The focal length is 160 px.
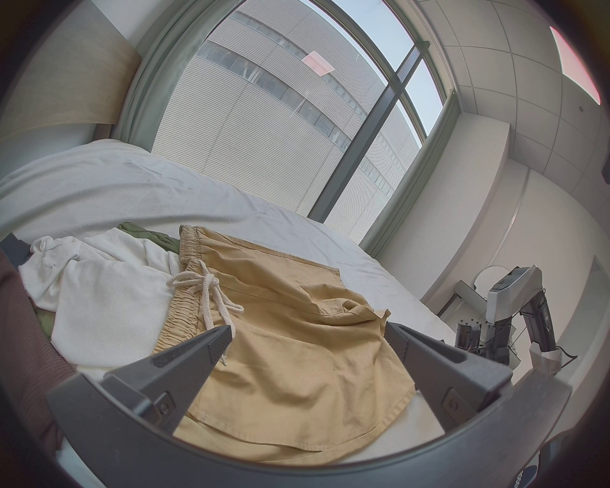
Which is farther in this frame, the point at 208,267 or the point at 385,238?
the point at 385,238

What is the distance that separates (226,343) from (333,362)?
8.56 inches

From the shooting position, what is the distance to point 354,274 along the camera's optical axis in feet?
2.216

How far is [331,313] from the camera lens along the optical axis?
284 millimetres

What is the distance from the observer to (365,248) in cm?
180.6

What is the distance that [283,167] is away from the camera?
119.8cm

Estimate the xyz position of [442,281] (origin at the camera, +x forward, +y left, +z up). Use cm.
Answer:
(184.4, -192.6, -52.3)

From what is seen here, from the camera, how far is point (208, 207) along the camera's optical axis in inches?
18.54

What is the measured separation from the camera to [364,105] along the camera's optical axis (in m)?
1.166

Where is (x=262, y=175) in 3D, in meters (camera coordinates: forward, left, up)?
(1.154, 0.312, 0.513)

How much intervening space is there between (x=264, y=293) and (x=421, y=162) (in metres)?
2.147

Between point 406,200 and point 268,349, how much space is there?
2.086 metres

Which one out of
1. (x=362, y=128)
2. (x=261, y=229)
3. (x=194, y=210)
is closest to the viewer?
(x=194, y=210)

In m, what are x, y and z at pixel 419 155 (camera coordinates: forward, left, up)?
(1.518, -1.325, 1.034)

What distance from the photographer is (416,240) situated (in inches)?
68.59

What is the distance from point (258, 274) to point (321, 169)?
1338 millimetres

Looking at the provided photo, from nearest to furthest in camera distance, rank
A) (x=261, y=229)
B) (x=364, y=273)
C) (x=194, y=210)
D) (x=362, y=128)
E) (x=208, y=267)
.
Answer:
(x=208, y=267)
(x=194, y=210)
(x=261, y=229)
(x=364, y=273)
(x=362, y=128)

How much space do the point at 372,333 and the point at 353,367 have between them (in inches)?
3.53

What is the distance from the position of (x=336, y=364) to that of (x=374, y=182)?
172.4 centimetres

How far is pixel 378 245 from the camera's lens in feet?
6.198

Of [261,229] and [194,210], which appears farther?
[261,229]

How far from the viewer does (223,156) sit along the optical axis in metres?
0.948

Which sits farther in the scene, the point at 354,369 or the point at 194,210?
the point at 194,210
